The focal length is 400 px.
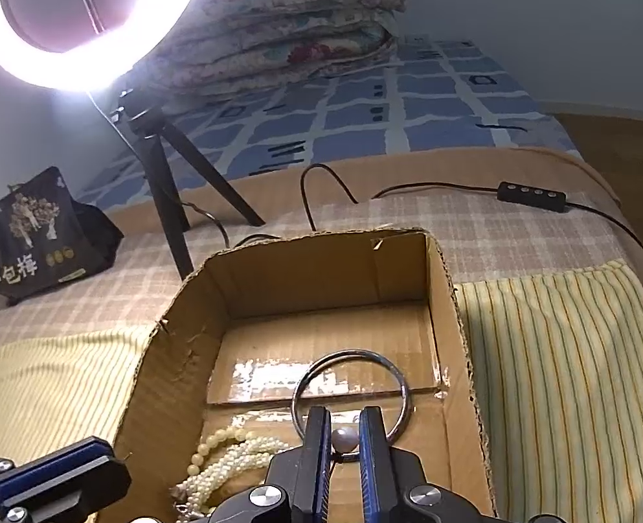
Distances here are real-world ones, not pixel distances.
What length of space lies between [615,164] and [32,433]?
1.47 meters

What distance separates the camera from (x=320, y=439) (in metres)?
0.10

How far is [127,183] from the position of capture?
0.73 m

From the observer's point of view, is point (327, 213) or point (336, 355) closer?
point (336, 355)

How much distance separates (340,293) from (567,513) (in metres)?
0.20

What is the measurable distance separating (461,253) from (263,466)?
223mm

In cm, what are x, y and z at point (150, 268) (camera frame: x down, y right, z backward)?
(0.4, -19.0, -41.6)

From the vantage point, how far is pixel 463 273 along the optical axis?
0.30 metres

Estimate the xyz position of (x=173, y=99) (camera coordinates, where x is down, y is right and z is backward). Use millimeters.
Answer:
(-484, -431, -1049)

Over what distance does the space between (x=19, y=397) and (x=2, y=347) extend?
114 mm

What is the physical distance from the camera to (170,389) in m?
0.23

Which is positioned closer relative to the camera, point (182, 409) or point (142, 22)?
point (182, 409)

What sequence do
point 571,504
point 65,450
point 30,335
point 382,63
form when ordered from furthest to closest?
point 382,63, point 30,335, point 571,504, point 65,450

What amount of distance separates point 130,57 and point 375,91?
609 mm

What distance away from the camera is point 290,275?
0.28m

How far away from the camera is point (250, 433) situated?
0.724 feet

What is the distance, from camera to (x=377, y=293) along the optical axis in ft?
0.91

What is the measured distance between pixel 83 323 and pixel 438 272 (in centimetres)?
36.2

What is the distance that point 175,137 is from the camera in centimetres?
35.4

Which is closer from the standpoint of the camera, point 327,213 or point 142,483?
point 142,483

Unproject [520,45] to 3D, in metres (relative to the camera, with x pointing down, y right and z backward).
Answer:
(-0.846, 0.722, -1.216)

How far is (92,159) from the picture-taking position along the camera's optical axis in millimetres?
887

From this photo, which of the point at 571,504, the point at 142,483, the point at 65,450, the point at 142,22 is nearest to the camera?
the point at 65,450
